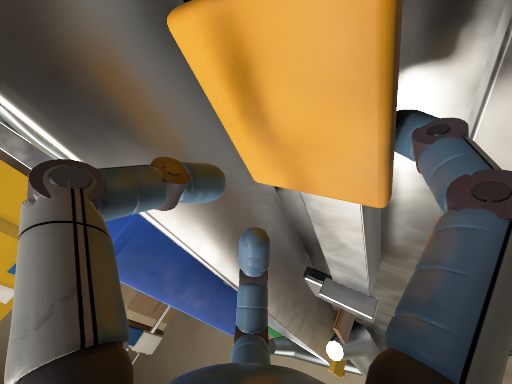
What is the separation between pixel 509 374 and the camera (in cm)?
274.6

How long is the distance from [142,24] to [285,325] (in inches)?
18.20

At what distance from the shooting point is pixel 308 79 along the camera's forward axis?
0.288 ft

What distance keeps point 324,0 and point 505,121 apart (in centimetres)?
8.8

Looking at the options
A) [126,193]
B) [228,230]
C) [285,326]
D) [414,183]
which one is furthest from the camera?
[285,326]

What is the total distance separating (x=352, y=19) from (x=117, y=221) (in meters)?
0.60

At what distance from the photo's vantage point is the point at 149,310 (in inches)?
118.02

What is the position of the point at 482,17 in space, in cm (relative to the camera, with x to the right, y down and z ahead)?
(9.8, -7.5, 10.3)

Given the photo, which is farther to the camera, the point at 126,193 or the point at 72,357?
the point at 126,193

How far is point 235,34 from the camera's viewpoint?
0.09m

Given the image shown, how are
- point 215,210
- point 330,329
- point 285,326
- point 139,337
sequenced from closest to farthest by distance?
1. point 215,210
2. point 285,326
3. point 330,329
4. point 139,337

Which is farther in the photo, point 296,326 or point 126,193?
point 296,326

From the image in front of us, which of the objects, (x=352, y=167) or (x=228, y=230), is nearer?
(x=352, y=167)

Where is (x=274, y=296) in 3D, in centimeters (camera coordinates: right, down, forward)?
(2.9, 16.2, 37.0)

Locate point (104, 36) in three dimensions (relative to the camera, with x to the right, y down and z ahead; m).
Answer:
(-0.085, -0.087, 0.133)

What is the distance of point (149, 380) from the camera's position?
4.21 metres

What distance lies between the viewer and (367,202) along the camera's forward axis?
12.7 cm

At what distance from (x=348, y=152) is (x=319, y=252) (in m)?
0.34

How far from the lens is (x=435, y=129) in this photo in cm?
8.5

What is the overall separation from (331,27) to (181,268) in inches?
25.40

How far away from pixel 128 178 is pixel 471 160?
0.344ft

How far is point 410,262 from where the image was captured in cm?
29.0

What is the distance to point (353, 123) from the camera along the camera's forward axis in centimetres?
9.3
